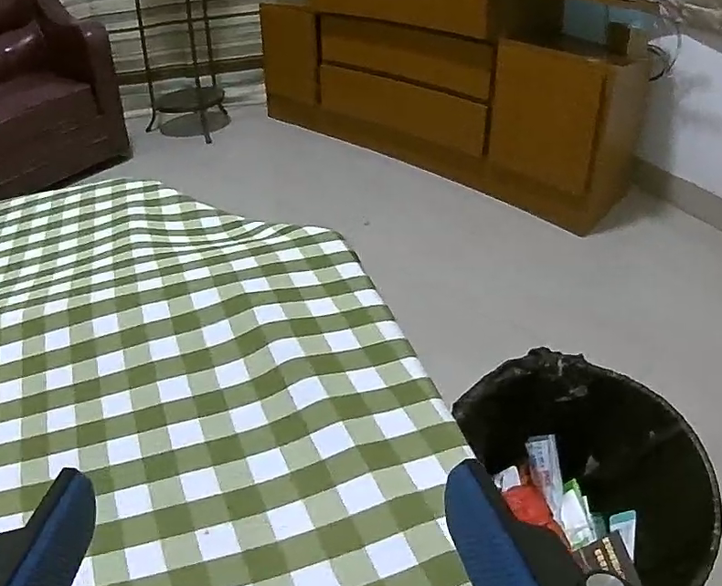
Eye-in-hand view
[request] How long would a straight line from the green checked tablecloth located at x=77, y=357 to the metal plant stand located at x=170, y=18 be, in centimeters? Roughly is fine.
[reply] 213 centimeters
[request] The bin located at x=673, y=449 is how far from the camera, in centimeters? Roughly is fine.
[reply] 38 centimeters
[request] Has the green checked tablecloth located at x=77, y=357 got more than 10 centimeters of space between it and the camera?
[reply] Yes
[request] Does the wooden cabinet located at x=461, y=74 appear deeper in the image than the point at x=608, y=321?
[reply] Yes
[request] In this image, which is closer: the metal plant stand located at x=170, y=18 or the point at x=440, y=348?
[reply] The point at x=440, y=348
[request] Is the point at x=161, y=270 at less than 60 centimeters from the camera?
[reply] Yes
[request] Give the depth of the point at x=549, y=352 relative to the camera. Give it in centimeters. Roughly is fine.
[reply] 43 centimeters
